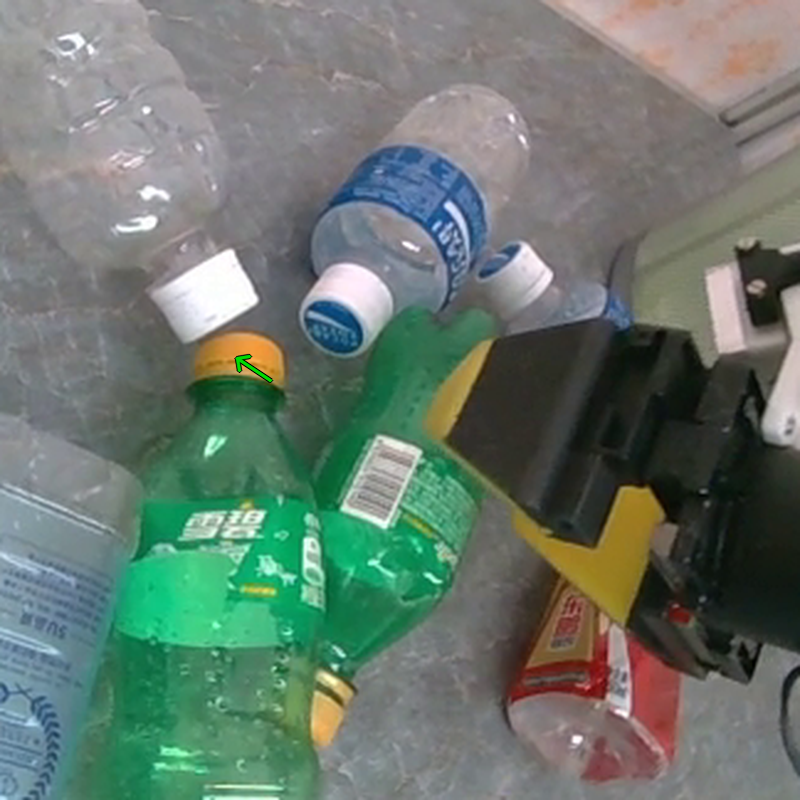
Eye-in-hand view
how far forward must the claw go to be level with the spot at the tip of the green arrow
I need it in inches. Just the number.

8.2

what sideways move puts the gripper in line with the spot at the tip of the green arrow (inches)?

2.0 to the left

